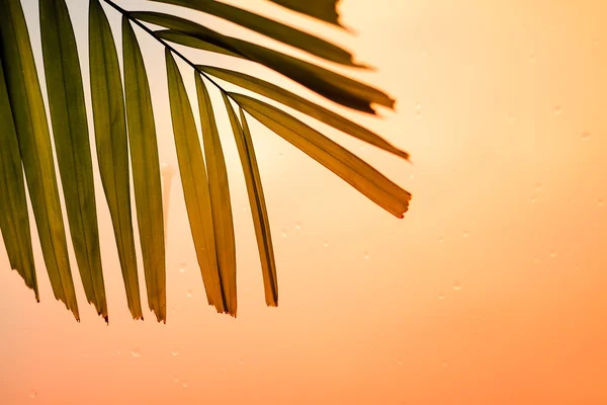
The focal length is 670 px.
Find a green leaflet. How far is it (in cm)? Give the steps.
Location: (144, 171)
Edges: (125, 16), (162, 320)
Size in the image = √((162 − 125)² + (320 − 16)²) = 306 px
Physical size ≈ 29.0 cm
Distance from the camera = focal length × physical size / size in the image = 670 × 29.0 / 306 = 63.5 cm
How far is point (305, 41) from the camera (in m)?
0.562
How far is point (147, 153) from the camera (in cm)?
63.4
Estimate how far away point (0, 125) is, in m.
0.612
